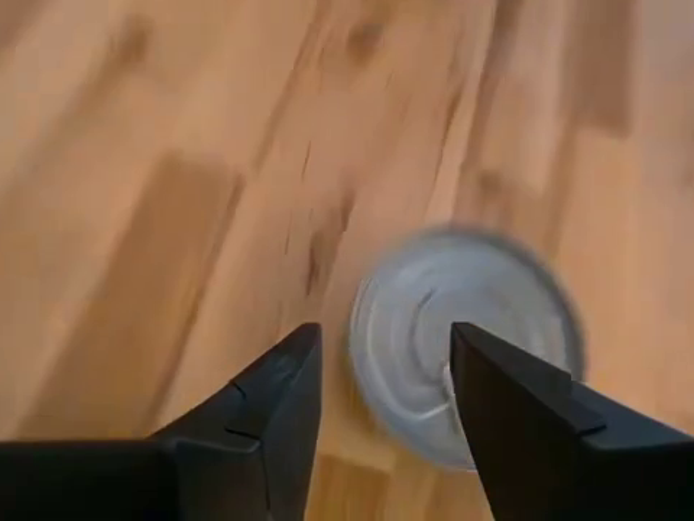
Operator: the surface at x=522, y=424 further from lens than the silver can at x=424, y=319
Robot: no
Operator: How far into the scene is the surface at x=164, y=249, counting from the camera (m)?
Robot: approx. 0.191 m
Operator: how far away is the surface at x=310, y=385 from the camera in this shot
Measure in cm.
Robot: approx. 8.4 cm
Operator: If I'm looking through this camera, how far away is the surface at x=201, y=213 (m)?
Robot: approx. 0.199 m
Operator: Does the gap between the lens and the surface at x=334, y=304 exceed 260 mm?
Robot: no
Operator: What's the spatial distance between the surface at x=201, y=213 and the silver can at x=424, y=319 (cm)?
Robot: approx. 10.3 cm
